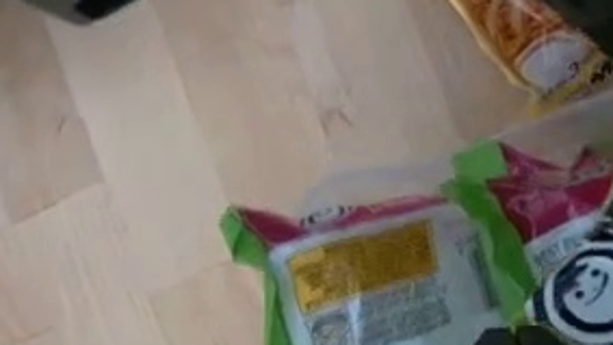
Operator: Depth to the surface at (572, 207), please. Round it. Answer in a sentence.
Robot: The camera depth at the surface at (572, 207) is 13 cm.
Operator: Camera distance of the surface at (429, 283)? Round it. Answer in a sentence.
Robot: The distance between the lens and the surface at (429, 283) is 16 cm.
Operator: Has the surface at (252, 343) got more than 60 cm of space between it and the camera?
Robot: no
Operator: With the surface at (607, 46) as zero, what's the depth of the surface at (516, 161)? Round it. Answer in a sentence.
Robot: Relative to the surface at (607, 46), the surface at (516, 161) is further back by 3 cm.
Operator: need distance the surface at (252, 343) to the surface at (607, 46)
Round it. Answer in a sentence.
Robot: The real-world distance between the surface at (252, 343) and the surface at (607, 46) is approximately 19 cm.
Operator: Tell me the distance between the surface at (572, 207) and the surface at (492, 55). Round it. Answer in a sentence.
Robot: The surface at (572, 207) and the surface at (492, 55) are 10 cm apart.
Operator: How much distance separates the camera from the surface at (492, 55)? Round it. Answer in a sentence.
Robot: The surface at (492, 55) sits 22 cm from the camera.
